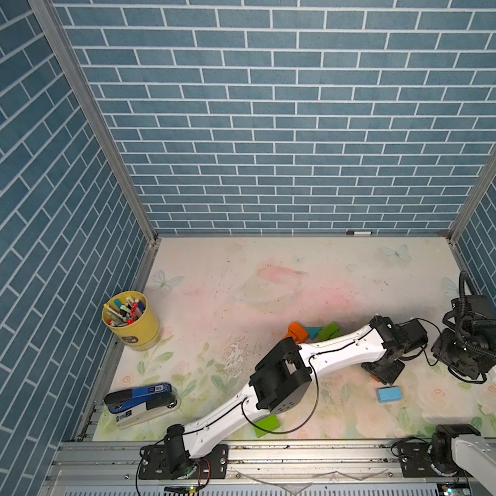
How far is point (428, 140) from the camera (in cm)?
97.8
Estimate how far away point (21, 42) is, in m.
0.674
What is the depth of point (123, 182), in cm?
106.2
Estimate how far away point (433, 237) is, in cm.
125.3
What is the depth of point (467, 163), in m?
1.034
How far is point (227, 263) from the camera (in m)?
1.152
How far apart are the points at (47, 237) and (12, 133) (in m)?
0.221
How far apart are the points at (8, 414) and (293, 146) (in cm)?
93.9
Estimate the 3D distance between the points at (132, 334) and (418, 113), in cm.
100.2
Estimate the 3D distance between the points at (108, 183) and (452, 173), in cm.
111.4
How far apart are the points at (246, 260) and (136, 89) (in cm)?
60.7
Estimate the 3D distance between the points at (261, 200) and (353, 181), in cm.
33.0
